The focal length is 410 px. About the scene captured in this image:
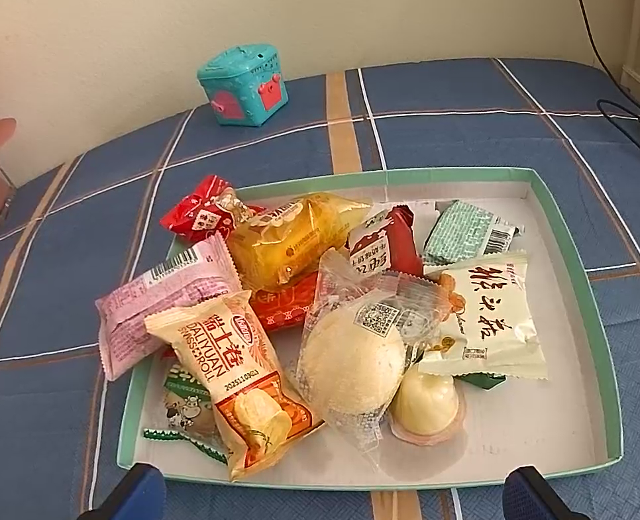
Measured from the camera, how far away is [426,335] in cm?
20.0

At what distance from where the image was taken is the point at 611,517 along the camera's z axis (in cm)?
14.8

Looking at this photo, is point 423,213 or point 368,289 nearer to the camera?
point 368,289

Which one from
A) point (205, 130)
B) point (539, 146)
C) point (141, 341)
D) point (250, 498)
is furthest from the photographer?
point (205, 130)

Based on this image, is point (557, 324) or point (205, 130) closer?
point (557, 324)

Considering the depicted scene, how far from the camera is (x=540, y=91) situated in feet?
1.423

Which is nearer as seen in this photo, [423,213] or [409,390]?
[409,390]

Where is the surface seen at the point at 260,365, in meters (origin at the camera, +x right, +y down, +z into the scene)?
(-0.032, 0.055, 0.206)

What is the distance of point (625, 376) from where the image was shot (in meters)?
0.200

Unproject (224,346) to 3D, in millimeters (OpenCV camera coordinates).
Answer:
(-48, 43, 199)

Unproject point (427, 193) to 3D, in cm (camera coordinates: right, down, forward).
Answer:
(8.7, -5.7, 32.4)

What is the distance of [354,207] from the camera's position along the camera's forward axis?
11.26 inches

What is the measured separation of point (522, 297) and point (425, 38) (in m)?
0.475

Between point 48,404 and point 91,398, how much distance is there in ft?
0.178

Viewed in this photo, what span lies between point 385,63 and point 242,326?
0.492m

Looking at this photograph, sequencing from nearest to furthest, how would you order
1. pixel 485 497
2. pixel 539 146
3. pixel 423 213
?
pixel 485 497 → pixel 423 213 → pixel 539 146

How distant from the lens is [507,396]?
0.211m

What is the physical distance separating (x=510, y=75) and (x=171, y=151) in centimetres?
44.6

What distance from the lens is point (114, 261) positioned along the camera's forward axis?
367 mm

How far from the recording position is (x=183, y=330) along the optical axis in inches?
7.91

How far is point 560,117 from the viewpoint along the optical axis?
0.389 metres

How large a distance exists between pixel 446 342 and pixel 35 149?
2.427ft

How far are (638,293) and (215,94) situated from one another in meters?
0.467
